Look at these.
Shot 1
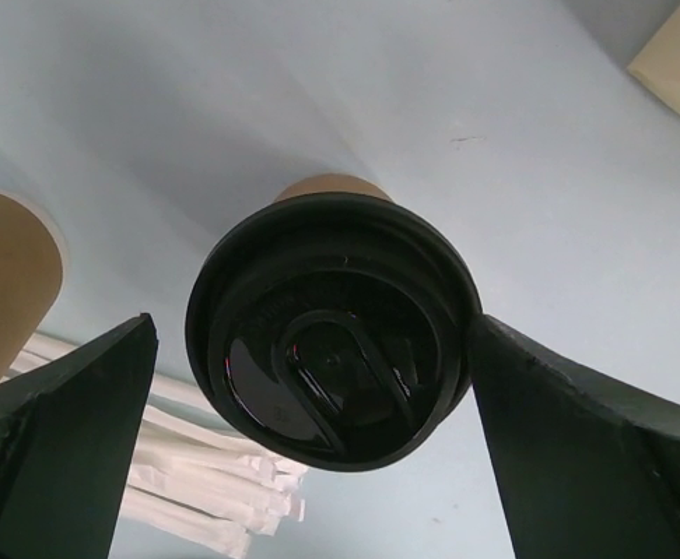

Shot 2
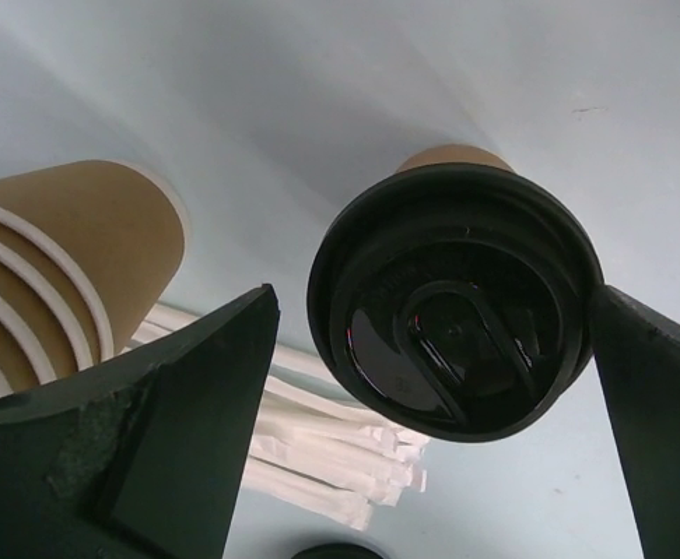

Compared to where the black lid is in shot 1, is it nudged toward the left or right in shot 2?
right

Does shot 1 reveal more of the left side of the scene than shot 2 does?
no

